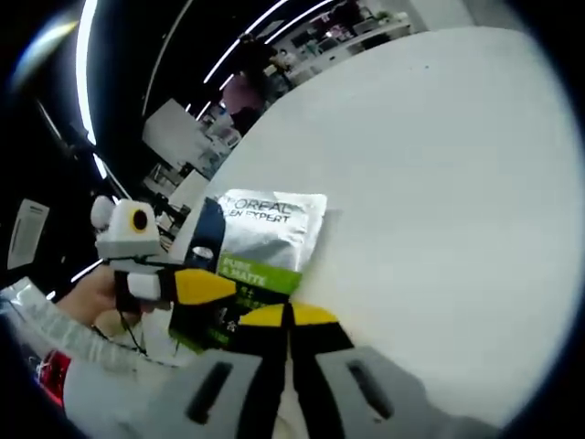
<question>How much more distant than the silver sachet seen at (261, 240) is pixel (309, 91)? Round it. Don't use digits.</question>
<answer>thirty-nine centimetres</answer>
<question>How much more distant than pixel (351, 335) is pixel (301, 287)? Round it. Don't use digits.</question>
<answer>four centimetres</answer>
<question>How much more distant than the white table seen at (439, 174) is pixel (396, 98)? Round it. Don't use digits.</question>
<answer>nine centimetres</answer>
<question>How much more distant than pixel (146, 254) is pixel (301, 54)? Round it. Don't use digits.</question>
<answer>three hundred thirty centimetres</answer>
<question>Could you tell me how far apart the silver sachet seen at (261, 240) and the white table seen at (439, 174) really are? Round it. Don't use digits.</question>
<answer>fourteen centimetres</answer>
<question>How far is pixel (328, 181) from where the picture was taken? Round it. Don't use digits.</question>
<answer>eighteen centimetres</answer>
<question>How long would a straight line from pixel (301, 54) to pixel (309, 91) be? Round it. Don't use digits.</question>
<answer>four hundred sixty-nine centimetres</answer>
